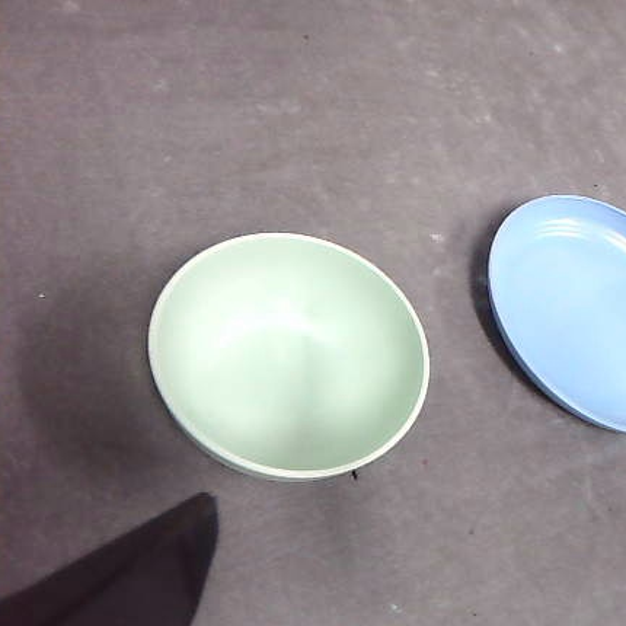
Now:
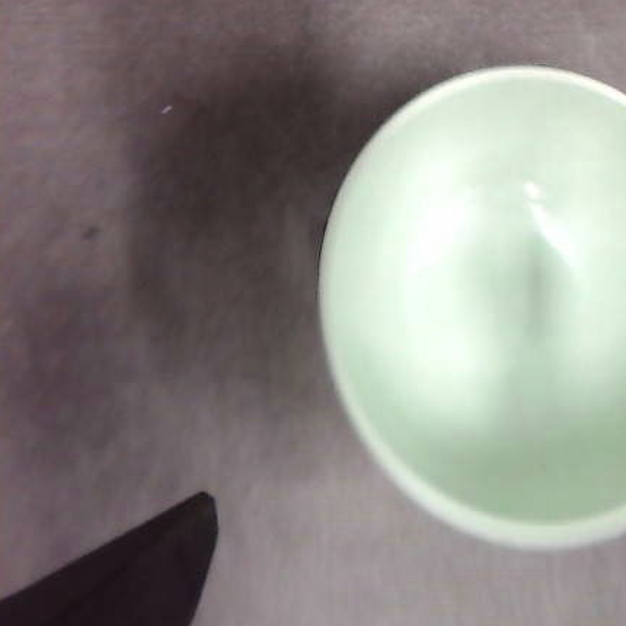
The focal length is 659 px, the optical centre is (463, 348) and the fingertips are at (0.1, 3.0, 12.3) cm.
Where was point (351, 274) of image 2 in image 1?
[171, 354]
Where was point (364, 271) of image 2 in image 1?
[181, 356]
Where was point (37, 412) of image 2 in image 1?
out of view
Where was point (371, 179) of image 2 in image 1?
[177, 297]
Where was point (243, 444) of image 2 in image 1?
[109, 489]
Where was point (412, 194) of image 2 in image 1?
[207, 310]
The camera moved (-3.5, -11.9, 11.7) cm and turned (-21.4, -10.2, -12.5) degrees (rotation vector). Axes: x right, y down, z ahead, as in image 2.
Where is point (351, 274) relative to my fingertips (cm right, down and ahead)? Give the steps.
Match in image 1: (171, 354)
Lens distortion: small
With the camera's turn undone = (171, 354) rotated by (21.4, 10.2, 12.5) degrees = (318, 51)
Parallax in y = 51 − 274 = -223 px
Pixels from centre = 51 − 348 = -297 px
Depth = (focal length × move down − pixels from centre × move ahead) ÷ parallax = (659 × (-11.9) − (-297) × 11.7) ÷ (-223) = (-7842.1 − (-3474.9)) ÷ (-223) = -4367.2 ÷ (-223) = 19.6 cm
Right of the camera = (x − centre x) × depth ÷ focal length = (351 − 463) × 19.6 ÷ 659 = -3.3 cm
Down from the camera = (y − centre y) × depth ÷ focal length = (274 − 348) × 19.6 ÷ 659 = -2.2 cm
Offset = (right, down, depth) − fingertips = (-3.3, -2.2, 19.6) − (0.1, 3.0, 12.3) = (-3.4, -5.2, 7.3) cm
Between the fingers? no
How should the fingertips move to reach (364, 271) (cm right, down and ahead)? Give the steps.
Match in image 1: (181, 356)
Lens distortion: small
With the camera's turn undone = (181, 356) rotated by (21.4, 10.2, 12.5) degrees = (327, 55)
Parallax in y = 55 − 271 = -216 px
Pixels from centre = 55 − 348 = -293 px
Depth = (focal length × move down − pixels from centre × move ahead) ÷ parallax = (659 × (-11.9) − (-293) × 11.7) ÷ (-216) = (-7842.1 − (-3428.1)) ÷ (-216) = -4414 ÷ (-216) = 20.4 cm
Right of the camera = (x − centre x) × depth ÷ focal length = (364 − 463) × 20.4 ÷ 659 = -3.1 cm
Down from the camera = (y − centre y) × depth ÷ focal length = (271 − 348) × 20.4 ÷ 659 = -2.4 cm
Offset = (right, down, depth) − fingertips = (-3.1, -2.4, 20.4) − (0.1, 3.0, 12.3) = (-3.2, -5.4, 8.1) cm
Between the fingers? no
